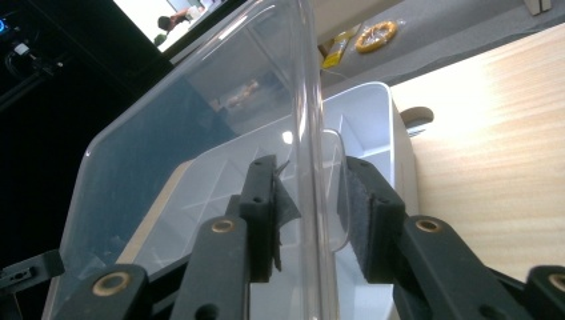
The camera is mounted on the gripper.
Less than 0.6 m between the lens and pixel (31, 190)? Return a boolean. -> false
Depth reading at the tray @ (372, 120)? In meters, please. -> 0.31
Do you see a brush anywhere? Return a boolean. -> false
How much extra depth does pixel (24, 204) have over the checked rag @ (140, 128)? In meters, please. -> not in the image
